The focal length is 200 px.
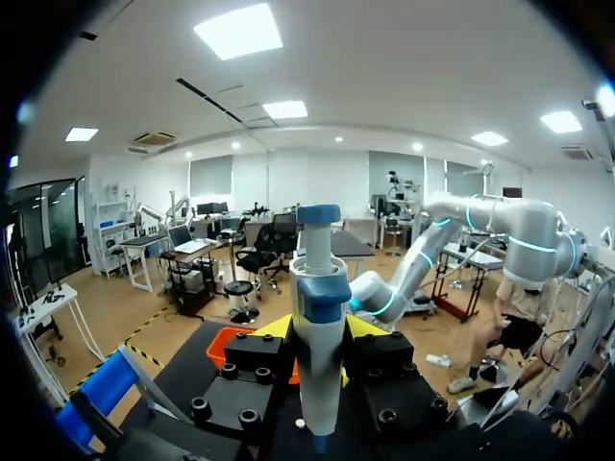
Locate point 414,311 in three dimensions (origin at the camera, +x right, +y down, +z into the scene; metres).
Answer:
(1.141, 0.839, 2.118)

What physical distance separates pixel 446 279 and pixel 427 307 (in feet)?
4.289

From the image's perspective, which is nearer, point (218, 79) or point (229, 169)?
point (218, 79)

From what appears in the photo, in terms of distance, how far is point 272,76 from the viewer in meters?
1.641

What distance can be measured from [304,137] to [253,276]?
9.637 feet

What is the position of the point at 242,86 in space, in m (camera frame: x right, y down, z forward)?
(-0.886, -1.814, 1.776)

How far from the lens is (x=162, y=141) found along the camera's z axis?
9.370 ft

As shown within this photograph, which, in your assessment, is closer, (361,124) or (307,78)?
(307,78)

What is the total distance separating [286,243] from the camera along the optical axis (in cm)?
315.0

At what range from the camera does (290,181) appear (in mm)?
4997

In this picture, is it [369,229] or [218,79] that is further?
[369,229]

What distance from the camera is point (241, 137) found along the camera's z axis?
11.750 ft

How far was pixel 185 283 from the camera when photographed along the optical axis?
2.245 metres

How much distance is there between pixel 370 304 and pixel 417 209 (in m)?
1.811

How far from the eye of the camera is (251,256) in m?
2.287

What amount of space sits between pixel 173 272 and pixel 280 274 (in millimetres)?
1673

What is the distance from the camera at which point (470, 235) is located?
3091 millimetres

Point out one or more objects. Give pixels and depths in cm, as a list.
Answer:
- pipette (319, 365): 8.7 cm
